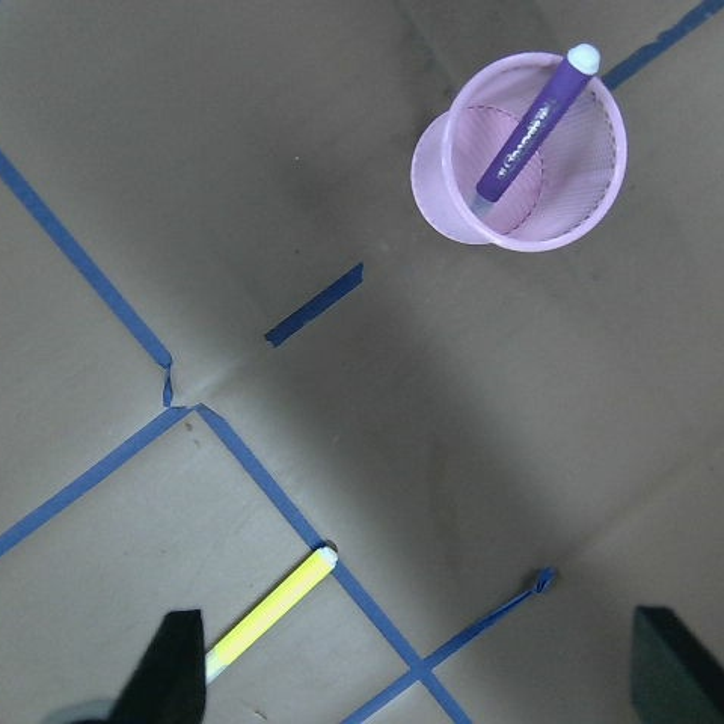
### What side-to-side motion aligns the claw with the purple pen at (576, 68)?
right by 8.0 cm

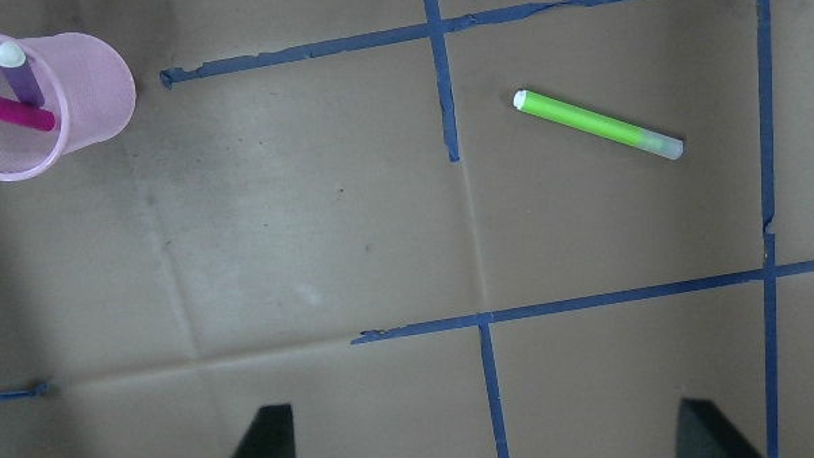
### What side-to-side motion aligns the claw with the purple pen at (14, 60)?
left by 25.0 cm

